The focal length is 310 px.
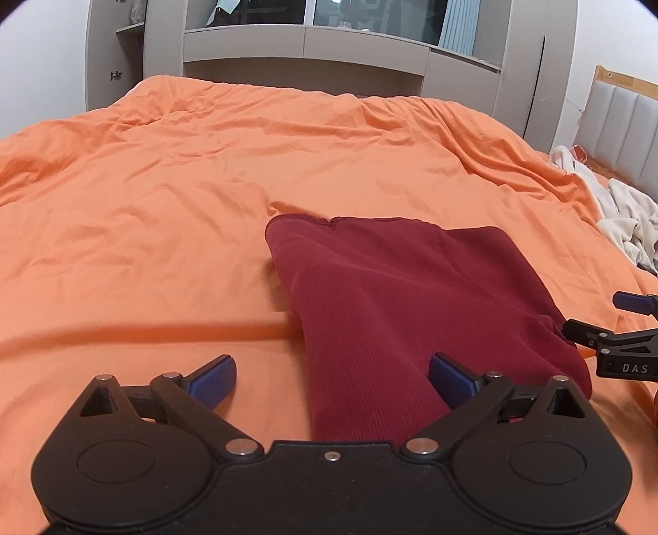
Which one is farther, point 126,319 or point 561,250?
point 561,250

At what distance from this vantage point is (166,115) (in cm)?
78.0

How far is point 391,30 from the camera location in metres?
1.782

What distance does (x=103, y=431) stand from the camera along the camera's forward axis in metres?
0.054

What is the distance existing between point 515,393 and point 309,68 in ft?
6.039

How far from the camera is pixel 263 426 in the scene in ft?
0.428

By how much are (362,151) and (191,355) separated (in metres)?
0.605

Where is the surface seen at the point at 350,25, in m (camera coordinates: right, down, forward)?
(0.130, -1.914, 1.680)

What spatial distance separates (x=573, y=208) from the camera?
0.630 metres

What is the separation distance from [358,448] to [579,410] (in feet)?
0.229

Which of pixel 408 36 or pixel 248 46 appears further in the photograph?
pixel 408 36

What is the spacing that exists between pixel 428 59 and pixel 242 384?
179.7 cm

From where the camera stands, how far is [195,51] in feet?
3.947

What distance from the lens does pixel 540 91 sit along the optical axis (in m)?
1.310

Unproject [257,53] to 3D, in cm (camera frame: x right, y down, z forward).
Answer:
(-39.9, -121.6, 125.8)

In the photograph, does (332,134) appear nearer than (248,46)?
Yes

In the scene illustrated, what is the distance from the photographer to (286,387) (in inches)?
6.23

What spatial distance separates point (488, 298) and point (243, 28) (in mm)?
1748

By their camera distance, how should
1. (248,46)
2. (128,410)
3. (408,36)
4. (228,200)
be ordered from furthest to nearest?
(408,36), (248,46), (228,200), (128,410)

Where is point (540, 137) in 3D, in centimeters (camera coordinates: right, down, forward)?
(135.7, -96.0, 150.9)

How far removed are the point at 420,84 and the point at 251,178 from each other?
147.2 centimetres

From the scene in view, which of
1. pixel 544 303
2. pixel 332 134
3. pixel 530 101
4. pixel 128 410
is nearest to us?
pixel 128 410

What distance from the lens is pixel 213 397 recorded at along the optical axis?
0.117 metres
